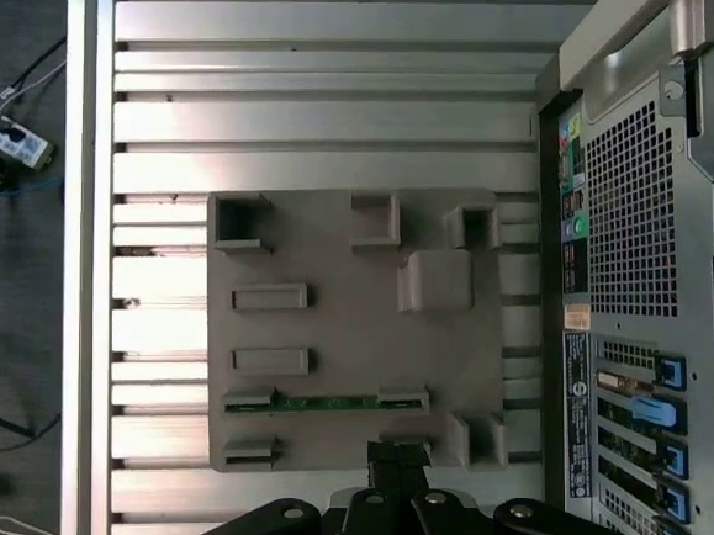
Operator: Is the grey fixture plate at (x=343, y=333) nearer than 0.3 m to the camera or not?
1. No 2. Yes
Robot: 1
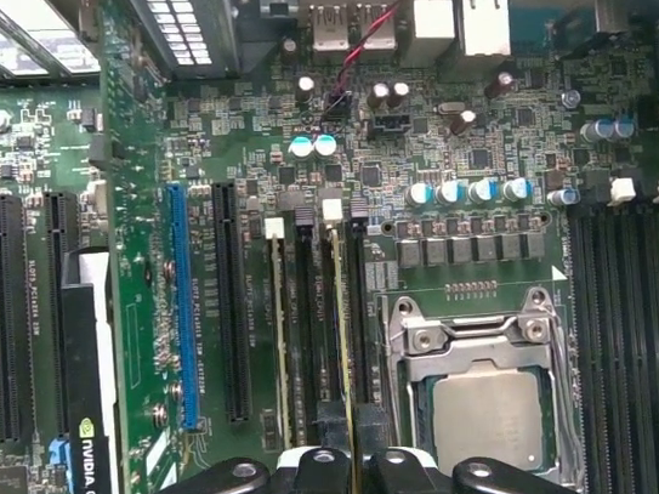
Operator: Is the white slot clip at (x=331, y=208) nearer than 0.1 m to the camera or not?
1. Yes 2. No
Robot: 2
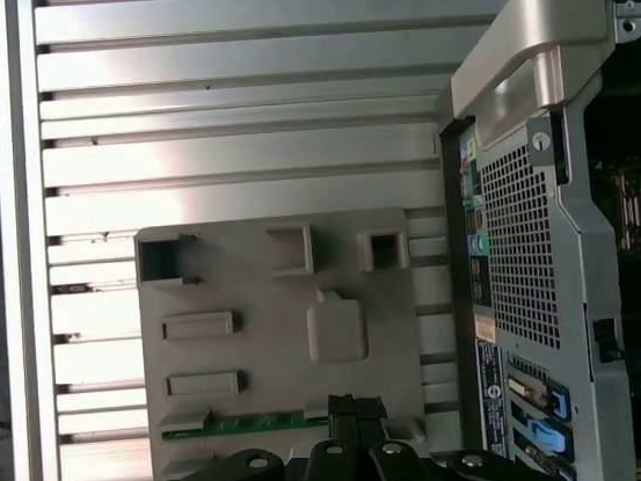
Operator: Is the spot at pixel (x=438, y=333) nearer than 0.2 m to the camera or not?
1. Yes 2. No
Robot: 2
